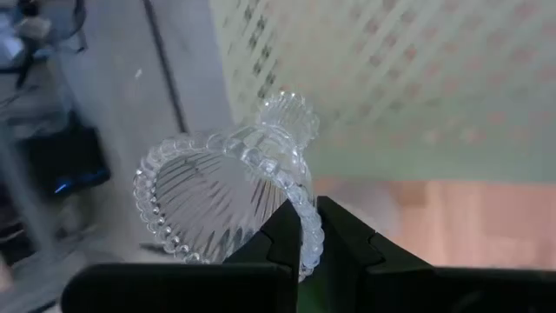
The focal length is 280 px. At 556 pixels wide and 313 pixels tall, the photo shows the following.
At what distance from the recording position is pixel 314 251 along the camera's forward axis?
0.275 feet

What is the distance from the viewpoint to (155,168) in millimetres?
93

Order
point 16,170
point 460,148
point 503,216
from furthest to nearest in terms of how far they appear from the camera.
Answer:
1. point 16,170
2. point 503,216
3. point 460,148

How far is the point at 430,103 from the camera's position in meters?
0.13

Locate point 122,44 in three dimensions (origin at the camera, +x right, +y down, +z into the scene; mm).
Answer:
(-864, -627, 1528)

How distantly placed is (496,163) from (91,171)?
2.49 metres

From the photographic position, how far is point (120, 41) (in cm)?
153.4

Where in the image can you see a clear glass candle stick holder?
(225,188)

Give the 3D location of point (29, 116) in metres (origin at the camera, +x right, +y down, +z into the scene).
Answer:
(-1.853, -0.318, 2.051)

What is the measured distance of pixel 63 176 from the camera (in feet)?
6.52

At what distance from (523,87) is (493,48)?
20 mm

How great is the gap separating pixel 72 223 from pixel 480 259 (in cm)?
258.2

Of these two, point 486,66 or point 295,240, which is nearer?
point 295,240

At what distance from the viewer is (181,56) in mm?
1282

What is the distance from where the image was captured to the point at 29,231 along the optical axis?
1.91m

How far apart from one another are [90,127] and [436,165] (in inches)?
92.89

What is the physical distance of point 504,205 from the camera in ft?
0.79

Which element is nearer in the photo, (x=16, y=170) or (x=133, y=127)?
(x=133, y=127)
